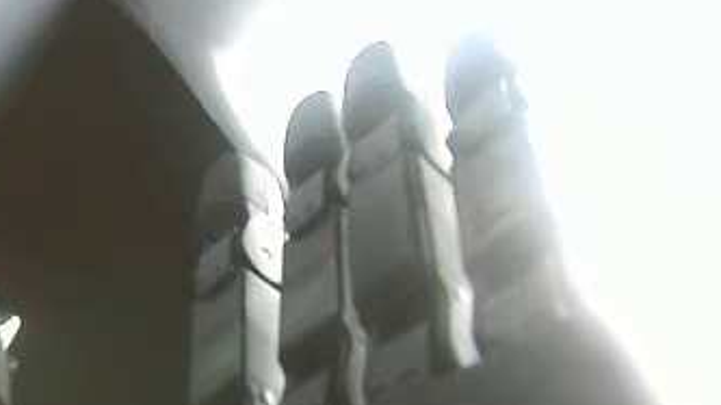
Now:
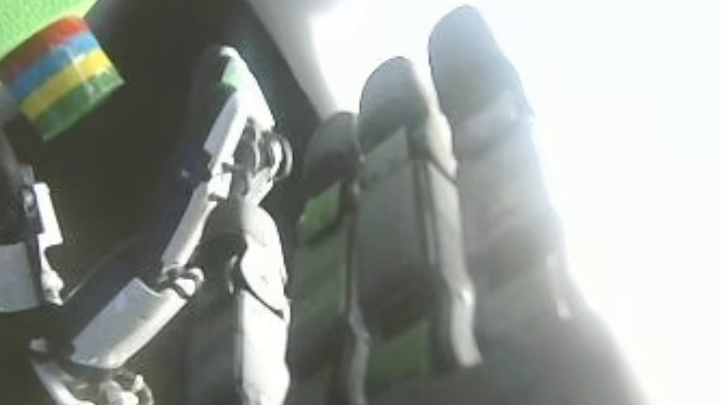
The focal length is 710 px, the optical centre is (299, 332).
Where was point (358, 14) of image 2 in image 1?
[258, 48]
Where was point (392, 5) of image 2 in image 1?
[289, 38]
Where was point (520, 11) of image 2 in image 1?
[406, 35]
